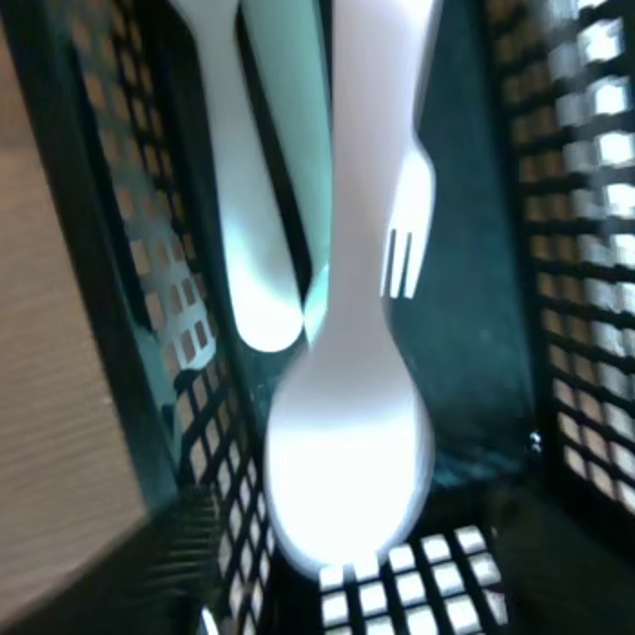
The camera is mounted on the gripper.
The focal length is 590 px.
In the pointing direction, the distance still to close between the jaws and the white spoon near (258,262) is 105 mm.
The in-plane displacement between the gripper axis and the white spoon near (258,262) amounts to 28 mm left and 3 mm up.
The horizontal offset in the image from the tool tip to the perforated container near (572,537) is 29 mm right.
